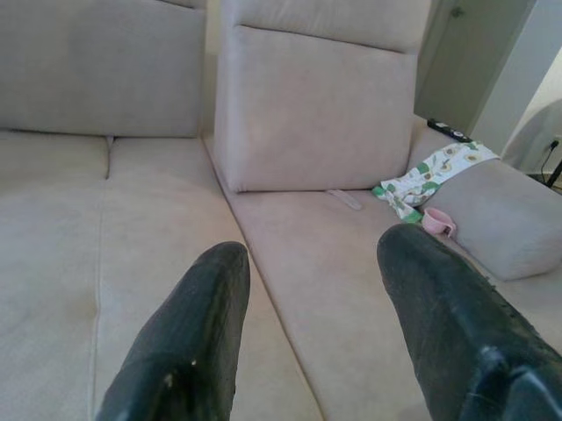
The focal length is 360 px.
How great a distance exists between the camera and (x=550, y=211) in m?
0.868

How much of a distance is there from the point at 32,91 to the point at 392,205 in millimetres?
1019

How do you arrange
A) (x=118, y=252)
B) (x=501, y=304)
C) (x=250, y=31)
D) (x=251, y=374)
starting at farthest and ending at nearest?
(x=250, y=31)
(x=118, y=252)
(x=251, y=374)
(x=501, y=304)

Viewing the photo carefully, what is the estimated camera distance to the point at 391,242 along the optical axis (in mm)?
98

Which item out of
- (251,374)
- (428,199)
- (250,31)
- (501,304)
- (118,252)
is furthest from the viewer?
(428,199)

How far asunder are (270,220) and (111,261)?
1.192ft

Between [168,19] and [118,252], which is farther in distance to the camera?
[168,19]

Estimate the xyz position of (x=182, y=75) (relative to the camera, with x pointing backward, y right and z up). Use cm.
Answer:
(-107.6, -31.0, 40.8)

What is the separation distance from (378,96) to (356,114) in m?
0.090

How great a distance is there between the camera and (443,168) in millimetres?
1021

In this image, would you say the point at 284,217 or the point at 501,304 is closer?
the point at 501,304

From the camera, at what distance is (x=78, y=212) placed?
0.747m

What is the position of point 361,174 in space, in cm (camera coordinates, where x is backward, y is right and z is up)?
(-104.0, 22.3, 10.4)

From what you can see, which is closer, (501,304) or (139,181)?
(501,304)

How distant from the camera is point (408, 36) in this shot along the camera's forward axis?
3.265ft

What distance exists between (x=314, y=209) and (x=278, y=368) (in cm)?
45.7

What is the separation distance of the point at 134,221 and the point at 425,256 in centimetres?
76.4

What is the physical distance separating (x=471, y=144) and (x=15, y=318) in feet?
3.778

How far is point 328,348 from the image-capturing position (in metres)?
0.611

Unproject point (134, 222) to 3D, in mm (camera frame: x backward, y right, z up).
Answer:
(-757, -318, -25)

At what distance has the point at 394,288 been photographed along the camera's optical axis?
93 mm

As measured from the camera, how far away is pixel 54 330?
509mm

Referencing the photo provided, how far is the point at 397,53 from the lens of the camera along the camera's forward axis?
1.007 meters
